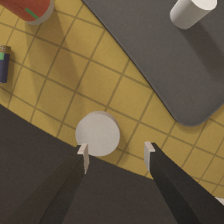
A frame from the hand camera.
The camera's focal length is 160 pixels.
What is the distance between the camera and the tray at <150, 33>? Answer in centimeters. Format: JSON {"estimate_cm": 17.8}
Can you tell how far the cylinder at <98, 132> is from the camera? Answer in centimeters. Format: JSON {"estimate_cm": 18.0}
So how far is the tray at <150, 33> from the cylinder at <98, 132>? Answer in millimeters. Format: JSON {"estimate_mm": 132}
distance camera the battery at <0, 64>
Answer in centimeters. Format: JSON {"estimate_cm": 17.2}
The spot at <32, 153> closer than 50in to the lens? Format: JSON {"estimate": true}
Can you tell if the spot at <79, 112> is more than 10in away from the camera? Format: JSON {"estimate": false}
